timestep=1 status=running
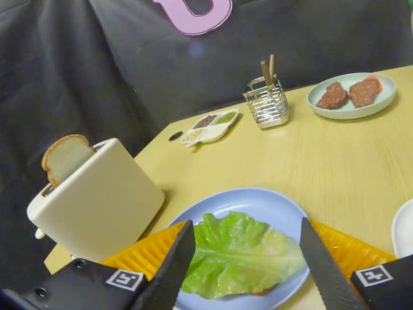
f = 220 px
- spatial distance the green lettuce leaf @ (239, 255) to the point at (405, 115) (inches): 14.4
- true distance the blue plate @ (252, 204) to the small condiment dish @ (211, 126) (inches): 15.4
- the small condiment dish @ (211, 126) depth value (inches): 24.7
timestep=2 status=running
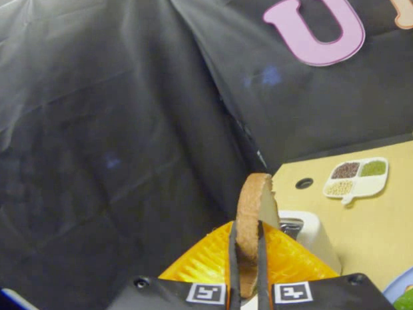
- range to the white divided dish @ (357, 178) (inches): 17.4
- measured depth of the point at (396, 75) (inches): 17.2
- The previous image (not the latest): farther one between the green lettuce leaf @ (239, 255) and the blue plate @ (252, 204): blue plate
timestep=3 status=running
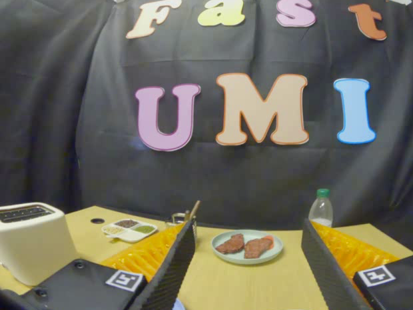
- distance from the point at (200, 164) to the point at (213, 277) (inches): 21.4
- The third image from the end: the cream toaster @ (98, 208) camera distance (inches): 11.8
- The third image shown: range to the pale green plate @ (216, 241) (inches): 23.8
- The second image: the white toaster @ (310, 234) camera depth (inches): 8.1
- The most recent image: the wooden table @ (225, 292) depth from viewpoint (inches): 14.4
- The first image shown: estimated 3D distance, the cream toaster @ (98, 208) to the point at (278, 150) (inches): 13.0
